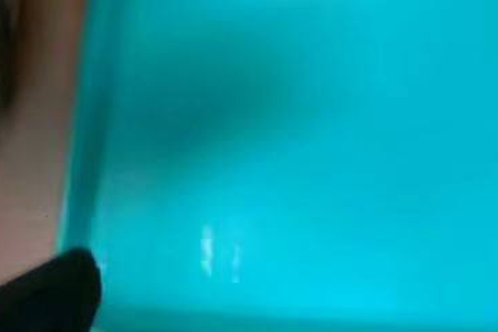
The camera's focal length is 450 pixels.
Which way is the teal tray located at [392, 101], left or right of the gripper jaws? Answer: right
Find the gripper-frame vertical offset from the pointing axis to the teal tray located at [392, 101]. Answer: 35 millimeters down
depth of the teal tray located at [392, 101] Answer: ~259 millimeters
